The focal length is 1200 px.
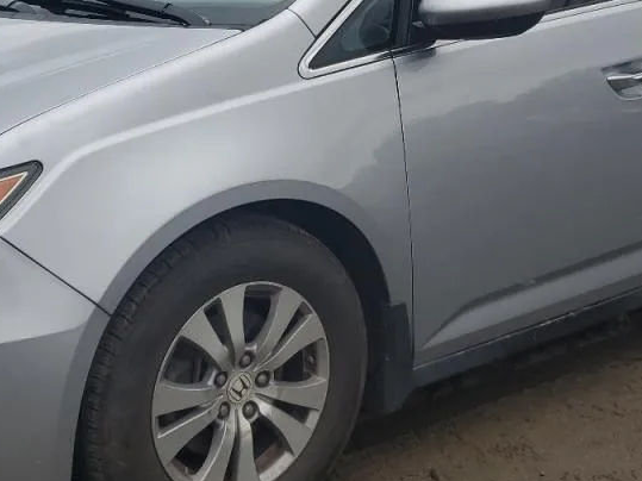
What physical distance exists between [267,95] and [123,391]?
2.41 feet

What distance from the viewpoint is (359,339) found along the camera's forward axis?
2.90 m

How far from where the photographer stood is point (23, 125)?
2.44 meters

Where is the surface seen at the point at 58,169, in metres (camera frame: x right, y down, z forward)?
(-0.53, -0.14, 2.40)

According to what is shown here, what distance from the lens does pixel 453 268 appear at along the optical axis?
307 centimetres

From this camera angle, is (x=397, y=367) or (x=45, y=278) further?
(x=397, y=367)

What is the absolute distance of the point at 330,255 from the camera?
2825mm

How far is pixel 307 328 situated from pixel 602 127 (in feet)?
3.65

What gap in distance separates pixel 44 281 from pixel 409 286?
981 millimetres

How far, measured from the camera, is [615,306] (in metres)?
3.63

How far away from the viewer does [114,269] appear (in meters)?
2.42

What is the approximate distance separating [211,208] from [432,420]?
1.29 m

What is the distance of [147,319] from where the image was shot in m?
2.49

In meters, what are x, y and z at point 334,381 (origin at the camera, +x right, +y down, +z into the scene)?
(0.03, 0.33, 2.88)

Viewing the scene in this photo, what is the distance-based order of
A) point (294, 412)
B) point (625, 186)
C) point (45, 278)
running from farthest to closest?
1. point (625, 186)
2. point (294, 412)
3. point (45, 278)

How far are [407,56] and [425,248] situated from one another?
1.56 ft

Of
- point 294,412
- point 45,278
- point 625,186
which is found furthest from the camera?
point 625,186

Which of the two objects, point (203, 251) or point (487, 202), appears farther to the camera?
point (487, 202)

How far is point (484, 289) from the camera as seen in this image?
10.4 feet

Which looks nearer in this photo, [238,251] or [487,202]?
[238,251]

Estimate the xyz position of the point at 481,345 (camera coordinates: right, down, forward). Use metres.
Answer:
(0.43, 0.28, 3.25)

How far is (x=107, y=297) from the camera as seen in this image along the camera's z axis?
2.42m

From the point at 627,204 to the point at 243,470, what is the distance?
143 cm
